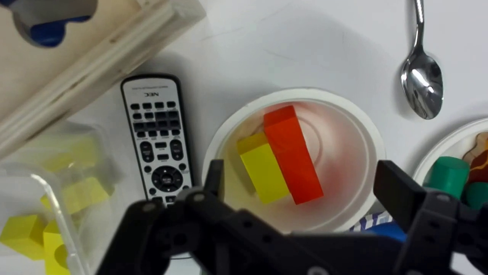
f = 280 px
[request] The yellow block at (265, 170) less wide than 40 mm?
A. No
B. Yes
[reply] B
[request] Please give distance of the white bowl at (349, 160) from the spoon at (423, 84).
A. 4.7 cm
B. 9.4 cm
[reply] B
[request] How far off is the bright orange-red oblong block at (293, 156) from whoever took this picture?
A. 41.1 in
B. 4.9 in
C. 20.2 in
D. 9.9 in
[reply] D
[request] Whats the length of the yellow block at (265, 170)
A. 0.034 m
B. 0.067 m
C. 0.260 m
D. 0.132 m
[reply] B
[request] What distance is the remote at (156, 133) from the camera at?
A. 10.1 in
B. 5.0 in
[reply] A
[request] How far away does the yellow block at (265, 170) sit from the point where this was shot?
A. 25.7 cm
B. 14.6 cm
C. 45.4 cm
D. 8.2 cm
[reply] A
